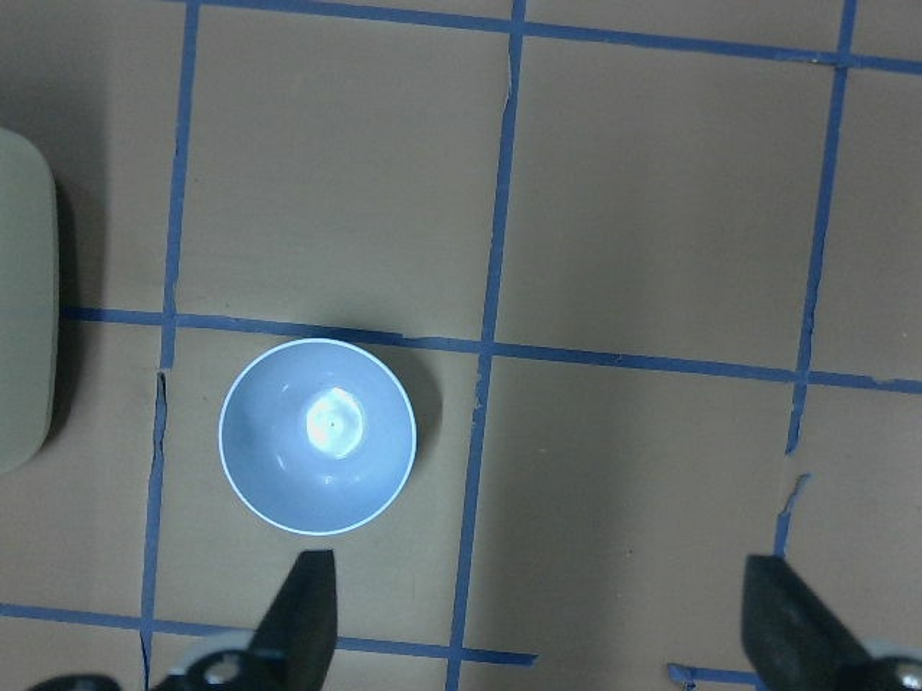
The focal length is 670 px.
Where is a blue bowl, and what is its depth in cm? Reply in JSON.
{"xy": [319, 425], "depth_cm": 51.0}
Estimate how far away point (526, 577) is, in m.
0.521
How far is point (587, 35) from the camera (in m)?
0.496
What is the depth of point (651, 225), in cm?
50.4
